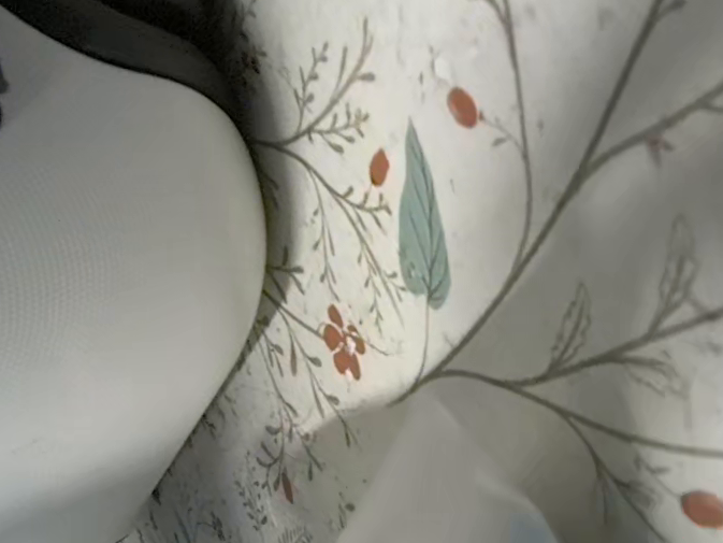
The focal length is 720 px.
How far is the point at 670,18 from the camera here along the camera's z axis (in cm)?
8.5

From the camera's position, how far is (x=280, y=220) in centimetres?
20.0

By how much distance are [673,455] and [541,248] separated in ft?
0.120

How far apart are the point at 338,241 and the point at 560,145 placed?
7.8 cm

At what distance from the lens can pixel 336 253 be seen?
176mm

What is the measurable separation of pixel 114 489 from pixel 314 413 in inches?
2.32

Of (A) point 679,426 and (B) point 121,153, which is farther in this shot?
(B) point 121,153

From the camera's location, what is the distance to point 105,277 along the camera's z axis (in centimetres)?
15.8

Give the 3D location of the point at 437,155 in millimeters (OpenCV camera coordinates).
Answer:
(15, -20, 133)

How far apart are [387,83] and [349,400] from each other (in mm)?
80

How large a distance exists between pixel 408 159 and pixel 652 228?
0.190 feet

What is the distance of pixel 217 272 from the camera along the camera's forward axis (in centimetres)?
17.5

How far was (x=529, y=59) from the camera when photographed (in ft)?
0.353

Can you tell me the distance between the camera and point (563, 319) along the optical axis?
0.113 meters

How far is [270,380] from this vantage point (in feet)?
0.768

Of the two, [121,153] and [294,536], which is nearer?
[121,153]

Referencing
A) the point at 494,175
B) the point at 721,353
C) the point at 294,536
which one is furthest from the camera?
the point at 294,536

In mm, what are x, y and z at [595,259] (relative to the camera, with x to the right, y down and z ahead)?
(35, -2, 104)

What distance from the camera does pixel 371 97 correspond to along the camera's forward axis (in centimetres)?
14.8

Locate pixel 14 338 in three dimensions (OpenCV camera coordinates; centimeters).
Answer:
(-6.1, 1.2, 14.9)

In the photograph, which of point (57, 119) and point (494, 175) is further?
point (57, 119)

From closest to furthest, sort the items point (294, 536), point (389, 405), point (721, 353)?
point (721, 353) < point (389, 405) < point (294, 536)

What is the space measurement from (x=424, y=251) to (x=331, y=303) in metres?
0.047
